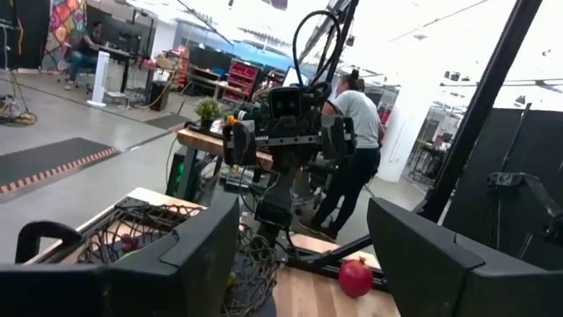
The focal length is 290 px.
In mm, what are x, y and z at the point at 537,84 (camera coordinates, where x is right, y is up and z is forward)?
(3224, 958, 3563)

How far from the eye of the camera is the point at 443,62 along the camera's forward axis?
196.71 inches

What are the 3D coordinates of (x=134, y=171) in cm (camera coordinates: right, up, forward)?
(-153.0, -10.8, 290.6)

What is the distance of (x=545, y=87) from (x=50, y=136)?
584.7 centimetres

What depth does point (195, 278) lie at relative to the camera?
6.4 cm

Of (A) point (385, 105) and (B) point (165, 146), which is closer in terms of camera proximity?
(B) point (165, 146)

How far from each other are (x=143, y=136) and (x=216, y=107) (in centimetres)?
263.1

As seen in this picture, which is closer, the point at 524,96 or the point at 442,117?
the point at 524,96

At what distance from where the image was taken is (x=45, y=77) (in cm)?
521.7

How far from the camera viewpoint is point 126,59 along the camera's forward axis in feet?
16.635

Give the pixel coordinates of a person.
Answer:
[353,158]

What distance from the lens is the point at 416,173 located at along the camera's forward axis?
18.932 ft

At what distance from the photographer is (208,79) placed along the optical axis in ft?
18.396

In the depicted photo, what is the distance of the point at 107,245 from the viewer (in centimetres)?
52.3

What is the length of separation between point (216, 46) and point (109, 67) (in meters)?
1.944

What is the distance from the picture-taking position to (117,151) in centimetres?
321.9

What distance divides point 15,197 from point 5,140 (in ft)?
3.838

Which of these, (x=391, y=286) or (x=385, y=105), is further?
(x=385, y=105)
